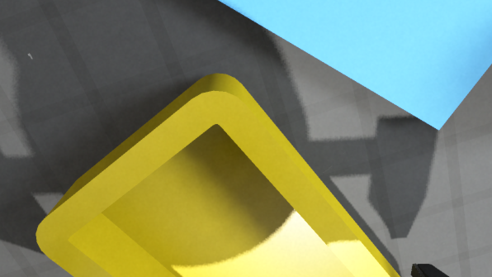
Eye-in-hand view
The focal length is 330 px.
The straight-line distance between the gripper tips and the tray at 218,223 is 1.8 cm.
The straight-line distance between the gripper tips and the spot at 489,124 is 8.9 cm.
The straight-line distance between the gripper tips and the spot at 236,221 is 1.7 cm.
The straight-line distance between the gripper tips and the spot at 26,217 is 7.1 cm.
